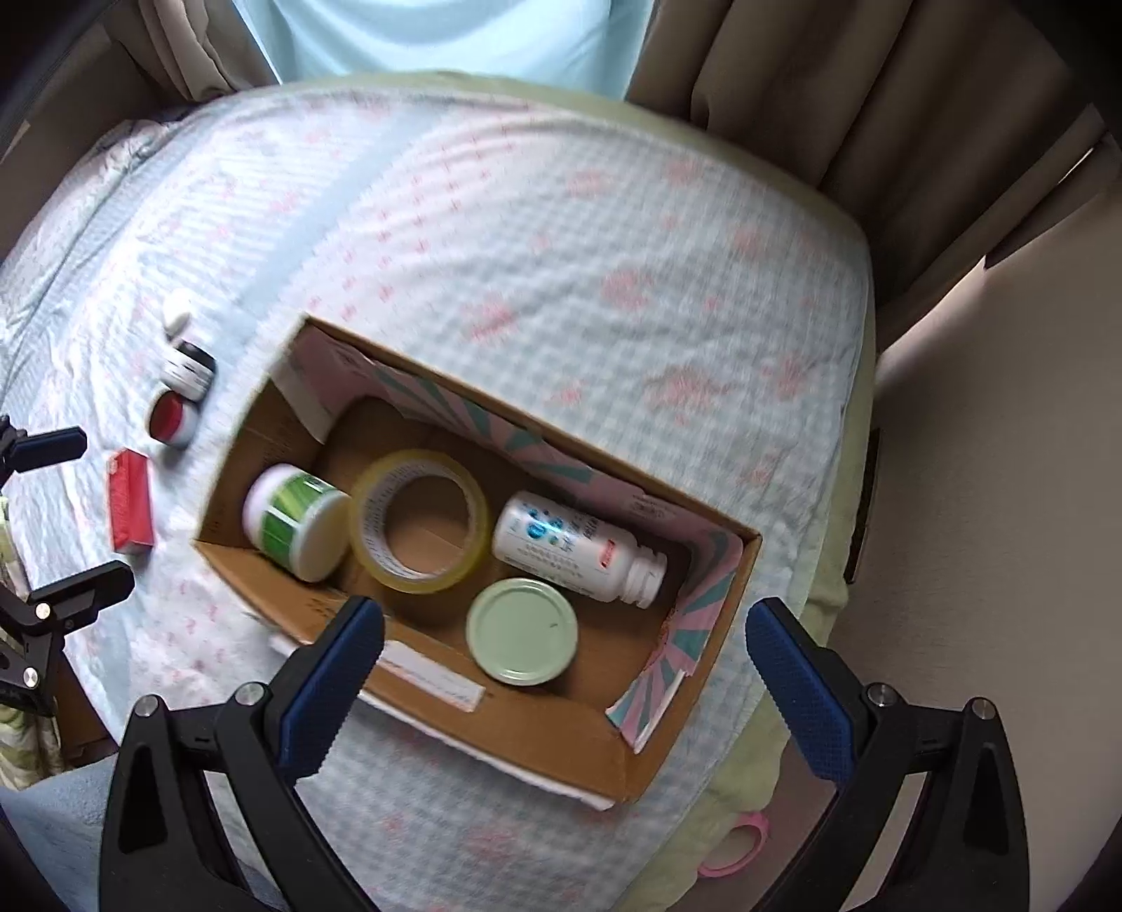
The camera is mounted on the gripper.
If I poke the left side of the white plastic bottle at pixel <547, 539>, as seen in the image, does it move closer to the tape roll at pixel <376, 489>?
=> no
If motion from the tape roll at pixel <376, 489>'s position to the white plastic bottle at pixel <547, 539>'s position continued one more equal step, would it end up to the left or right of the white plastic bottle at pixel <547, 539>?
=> right
